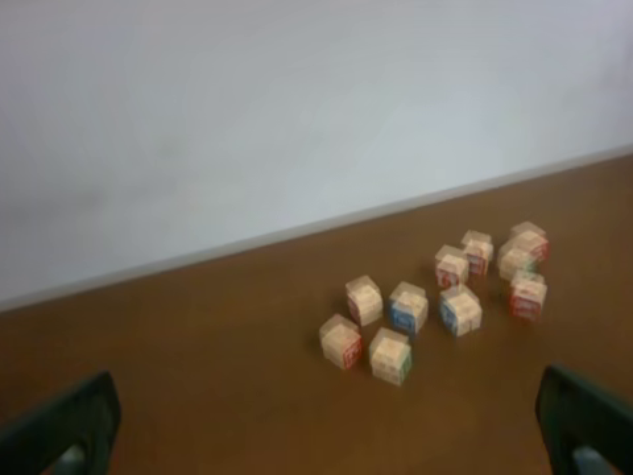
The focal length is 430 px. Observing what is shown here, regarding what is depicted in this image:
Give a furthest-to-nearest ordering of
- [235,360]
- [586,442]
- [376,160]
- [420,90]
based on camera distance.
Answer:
[376,160]
[420,90]
[235,360]
[586,442]

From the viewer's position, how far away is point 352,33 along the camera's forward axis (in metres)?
0.51

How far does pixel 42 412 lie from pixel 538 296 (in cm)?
47.2

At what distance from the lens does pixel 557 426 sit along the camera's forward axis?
0.277 feet

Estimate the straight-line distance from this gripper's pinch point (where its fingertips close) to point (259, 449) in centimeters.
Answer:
33.1

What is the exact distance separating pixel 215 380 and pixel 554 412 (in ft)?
1.34

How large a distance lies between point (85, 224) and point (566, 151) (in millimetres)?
742

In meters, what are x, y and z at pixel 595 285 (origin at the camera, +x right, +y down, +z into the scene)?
(0.326, 0.056, 0.486)

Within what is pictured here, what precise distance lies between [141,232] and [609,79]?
28.72 inches

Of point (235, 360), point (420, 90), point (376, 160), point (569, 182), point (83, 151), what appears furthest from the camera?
point (569, 182)

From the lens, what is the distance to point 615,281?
0.49 meters

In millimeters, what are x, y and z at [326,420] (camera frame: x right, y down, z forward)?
(9, 170, 396)

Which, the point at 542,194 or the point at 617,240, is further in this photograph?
the point at 542,194

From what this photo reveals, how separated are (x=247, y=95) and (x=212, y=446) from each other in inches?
15.23

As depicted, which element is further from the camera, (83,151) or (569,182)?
(569,182)

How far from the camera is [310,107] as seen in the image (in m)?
0.55

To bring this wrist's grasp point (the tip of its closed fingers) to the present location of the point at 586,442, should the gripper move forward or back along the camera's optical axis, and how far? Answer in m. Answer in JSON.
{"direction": "back", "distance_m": 0.020}

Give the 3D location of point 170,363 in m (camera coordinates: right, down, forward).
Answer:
(-0.160, 0.139, 0.476)

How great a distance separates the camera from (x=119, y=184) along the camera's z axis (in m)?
0.55

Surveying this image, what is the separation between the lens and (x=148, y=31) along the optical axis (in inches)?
18.17

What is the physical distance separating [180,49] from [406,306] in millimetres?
377

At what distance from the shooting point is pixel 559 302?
47.1cm

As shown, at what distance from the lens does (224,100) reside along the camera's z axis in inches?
20.51

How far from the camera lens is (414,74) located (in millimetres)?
559

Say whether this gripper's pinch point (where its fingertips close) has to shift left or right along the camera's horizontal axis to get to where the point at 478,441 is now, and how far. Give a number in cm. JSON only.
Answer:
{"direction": "right", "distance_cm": 13.7}

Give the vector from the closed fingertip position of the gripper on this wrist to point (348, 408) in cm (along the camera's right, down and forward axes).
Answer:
(2.8, 12.8, 30.8)
